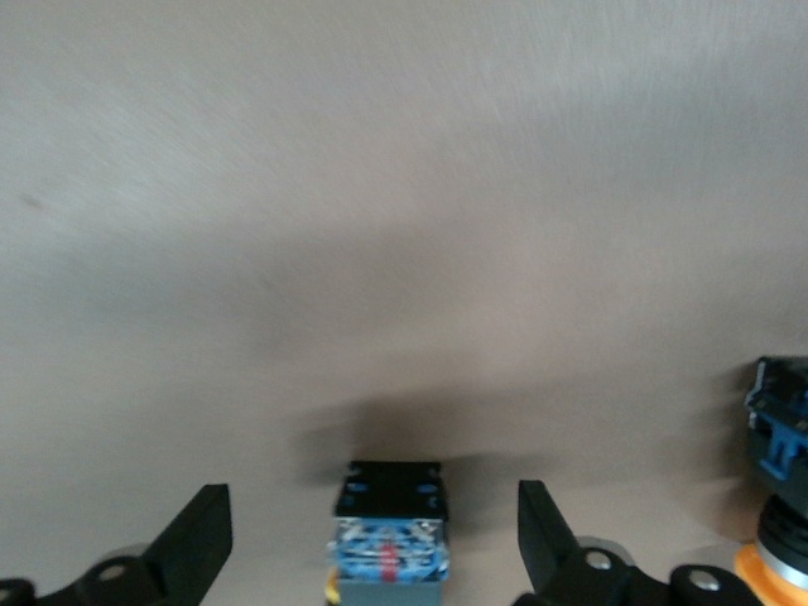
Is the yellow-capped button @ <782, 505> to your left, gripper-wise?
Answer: no
